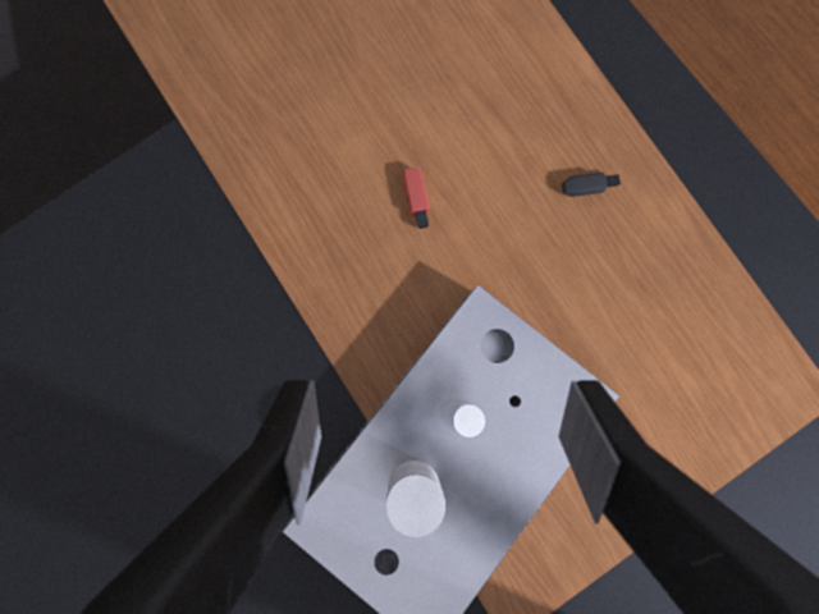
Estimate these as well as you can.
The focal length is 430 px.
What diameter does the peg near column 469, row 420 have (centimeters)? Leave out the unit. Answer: 2
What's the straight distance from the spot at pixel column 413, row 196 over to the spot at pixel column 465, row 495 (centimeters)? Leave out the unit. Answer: 21
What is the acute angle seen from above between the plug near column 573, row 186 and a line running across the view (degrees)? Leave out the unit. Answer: 8
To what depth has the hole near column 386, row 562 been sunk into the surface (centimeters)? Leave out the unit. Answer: 3
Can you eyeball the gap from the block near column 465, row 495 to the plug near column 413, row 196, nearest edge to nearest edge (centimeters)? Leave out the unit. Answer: 6
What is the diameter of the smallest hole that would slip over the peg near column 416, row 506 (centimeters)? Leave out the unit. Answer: 3
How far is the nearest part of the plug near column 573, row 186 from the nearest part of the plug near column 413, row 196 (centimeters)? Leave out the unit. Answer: 11
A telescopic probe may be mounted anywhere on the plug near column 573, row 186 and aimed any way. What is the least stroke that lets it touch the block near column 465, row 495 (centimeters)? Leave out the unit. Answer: 11
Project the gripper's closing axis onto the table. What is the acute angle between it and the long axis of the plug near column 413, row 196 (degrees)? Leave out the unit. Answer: 78
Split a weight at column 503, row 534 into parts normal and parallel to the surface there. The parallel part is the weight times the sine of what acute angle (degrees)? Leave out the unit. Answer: 0
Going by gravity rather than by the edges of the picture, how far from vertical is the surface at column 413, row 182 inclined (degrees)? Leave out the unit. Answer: 89
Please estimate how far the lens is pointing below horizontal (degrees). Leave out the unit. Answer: 84
